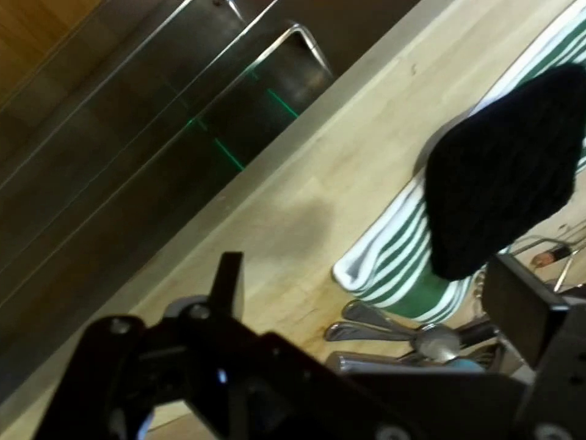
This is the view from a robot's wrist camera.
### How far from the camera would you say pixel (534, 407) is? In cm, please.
7.6

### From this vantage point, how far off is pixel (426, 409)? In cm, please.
8.6

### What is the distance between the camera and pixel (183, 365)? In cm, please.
11.3

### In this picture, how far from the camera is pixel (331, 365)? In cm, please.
42.2

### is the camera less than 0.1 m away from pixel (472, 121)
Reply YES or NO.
NO

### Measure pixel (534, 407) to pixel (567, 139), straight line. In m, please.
0.330

